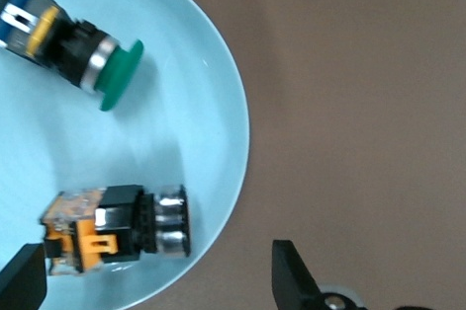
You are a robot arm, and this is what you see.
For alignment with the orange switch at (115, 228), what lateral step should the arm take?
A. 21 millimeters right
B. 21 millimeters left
B
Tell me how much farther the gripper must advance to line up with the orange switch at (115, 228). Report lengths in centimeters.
0.5 centimeters
